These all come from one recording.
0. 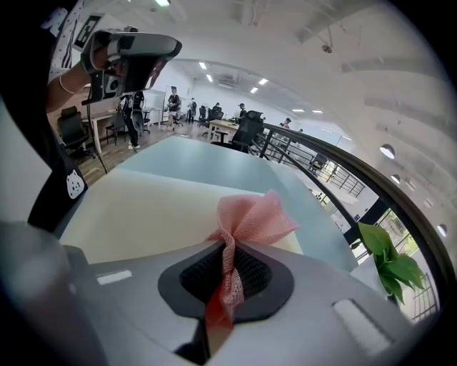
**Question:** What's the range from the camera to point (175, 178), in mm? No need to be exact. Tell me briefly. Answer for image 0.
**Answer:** Approximately 296 mm.

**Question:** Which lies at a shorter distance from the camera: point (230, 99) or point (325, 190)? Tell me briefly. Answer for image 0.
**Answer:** Point (325, 190) sits closer.

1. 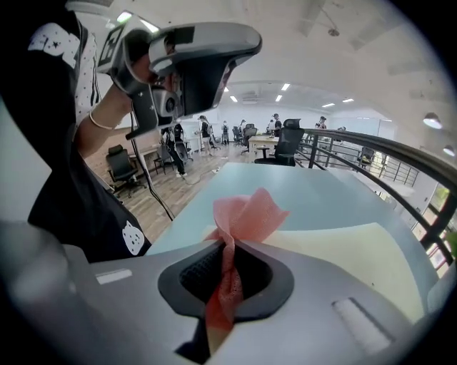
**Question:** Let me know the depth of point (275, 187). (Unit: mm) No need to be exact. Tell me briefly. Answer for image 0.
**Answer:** Looks like 421 mm.

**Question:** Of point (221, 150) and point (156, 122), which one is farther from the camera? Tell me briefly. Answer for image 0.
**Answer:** My answer is point (156, 122).

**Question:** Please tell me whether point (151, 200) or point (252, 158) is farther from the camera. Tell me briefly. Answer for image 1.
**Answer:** It's point (252, 158).

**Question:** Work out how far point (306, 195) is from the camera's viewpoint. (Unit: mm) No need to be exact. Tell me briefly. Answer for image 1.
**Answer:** Somewhere near 320 mm.

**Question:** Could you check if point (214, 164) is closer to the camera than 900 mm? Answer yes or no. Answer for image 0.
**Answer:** yes

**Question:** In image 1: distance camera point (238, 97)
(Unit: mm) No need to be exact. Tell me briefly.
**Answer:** Roughly 5028 mm from the viewpoint.

